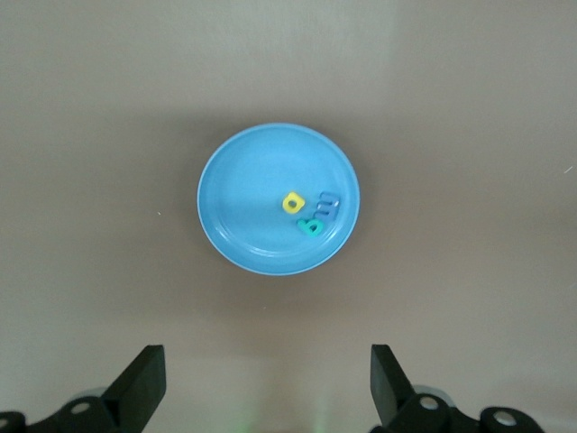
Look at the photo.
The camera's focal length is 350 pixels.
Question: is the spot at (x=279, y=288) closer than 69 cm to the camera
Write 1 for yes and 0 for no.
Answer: 1

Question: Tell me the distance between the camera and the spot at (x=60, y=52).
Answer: 37.0 cm.

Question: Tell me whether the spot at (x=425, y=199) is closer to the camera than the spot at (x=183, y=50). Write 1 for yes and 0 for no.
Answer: 0

